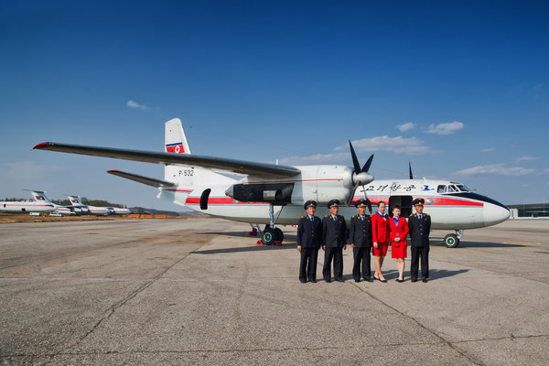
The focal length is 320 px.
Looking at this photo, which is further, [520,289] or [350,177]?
[350,177]

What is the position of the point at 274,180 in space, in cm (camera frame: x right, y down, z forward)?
(-2, -11, 1484)

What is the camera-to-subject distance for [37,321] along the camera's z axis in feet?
14.4

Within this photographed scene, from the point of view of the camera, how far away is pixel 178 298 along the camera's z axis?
5723mm

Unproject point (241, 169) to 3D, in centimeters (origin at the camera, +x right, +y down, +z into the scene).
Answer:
(-145, -58, 1385)

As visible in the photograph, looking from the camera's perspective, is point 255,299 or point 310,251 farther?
point 310,251

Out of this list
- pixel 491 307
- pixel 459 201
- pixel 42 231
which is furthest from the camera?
pixel 42 231

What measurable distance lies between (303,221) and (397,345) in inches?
160

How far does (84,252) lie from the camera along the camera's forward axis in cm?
1206

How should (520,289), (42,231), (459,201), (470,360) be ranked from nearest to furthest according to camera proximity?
1. (470,360)
2. (520,289)
3. (459,201)
4. (42,231)

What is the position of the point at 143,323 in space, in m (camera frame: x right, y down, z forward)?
(-1.82, 1.95, 4.42)

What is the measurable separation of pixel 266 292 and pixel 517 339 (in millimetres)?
3915

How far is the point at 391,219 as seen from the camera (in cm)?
793

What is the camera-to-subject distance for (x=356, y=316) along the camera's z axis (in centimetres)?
485

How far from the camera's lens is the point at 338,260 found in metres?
7.54

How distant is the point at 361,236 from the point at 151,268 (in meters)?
5.74

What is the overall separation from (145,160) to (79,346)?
31.5 ft

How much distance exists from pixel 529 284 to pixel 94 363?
27.5 feet

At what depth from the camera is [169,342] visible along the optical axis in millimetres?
3766

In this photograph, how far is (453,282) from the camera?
7281mm

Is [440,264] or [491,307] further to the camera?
[440,264]

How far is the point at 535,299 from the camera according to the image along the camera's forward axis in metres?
5.77

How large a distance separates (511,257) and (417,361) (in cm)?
1078
